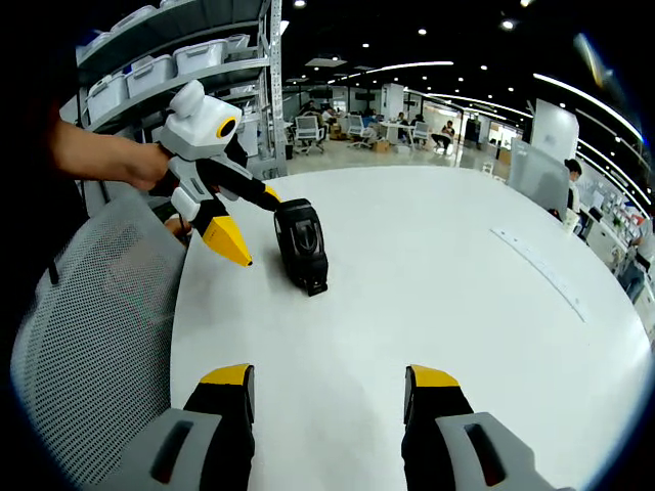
Estimate the camera's range to the spot at pixel (470,348).
=> 180 millimeters
What is the depth value of the spot at pixel (383,372)?
=> 170 millimeters
The spot at pixel (263,347) closer than 100 millimeters to the lens? (yes/no)
=> No
Let me know the depth of the spot at pixel (403,341).
=> 194 millimeters
Camera distance of the spot at pixel (157,333)?
=> 192 millimeters
I'm checking: the spot at pixel (334,165) further than 7000 millimeters from the camera? (yes/no)
=> No
How far away from the viewer does the spot at pixel (202,288) sit?
=> 250 millimeters
